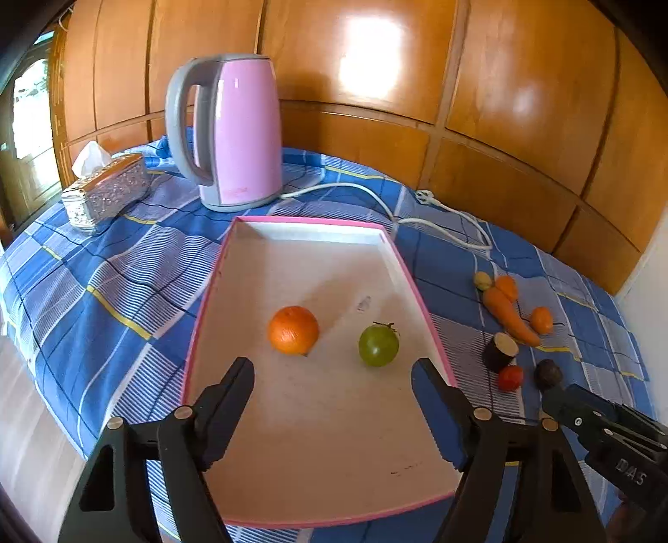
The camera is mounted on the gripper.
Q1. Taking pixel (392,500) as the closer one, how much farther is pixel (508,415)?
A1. That's about 51 mm.

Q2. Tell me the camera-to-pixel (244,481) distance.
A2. I'd estimate 124 mm.

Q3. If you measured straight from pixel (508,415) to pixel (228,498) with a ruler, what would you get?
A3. Close to 240 mm.

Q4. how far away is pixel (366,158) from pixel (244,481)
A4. roughly 537 mm

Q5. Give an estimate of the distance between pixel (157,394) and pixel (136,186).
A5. Somewhere around 431 mm.

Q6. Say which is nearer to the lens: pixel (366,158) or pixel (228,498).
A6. Pixel (228,498) is closest.

